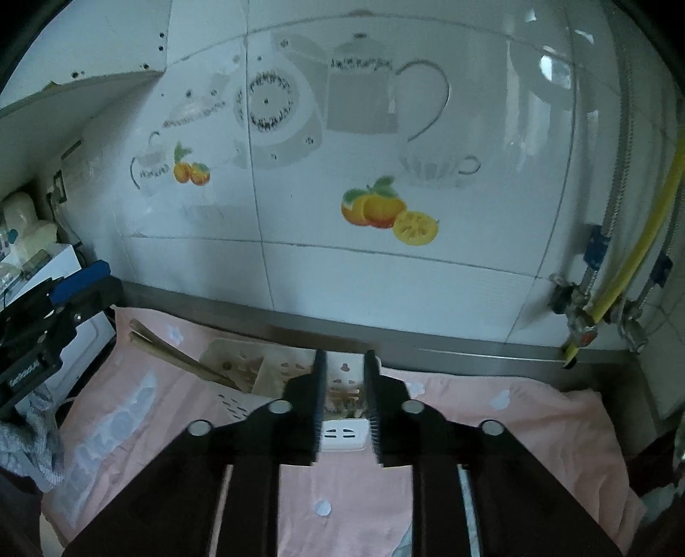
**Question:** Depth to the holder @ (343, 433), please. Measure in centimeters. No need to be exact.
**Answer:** 27 cm.

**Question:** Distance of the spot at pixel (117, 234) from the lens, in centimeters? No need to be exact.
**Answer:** 36 cm.

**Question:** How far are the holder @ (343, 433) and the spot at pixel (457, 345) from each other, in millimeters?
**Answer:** 181 mm.

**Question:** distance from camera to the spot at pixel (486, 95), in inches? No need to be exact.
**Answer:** 6 in.

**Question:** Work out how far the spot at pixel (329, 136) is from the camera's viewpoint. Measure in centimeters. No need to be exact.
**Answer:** 22 cm.

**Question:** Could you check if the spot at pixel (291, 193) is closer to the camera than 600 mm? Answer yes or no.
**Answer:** Yes.

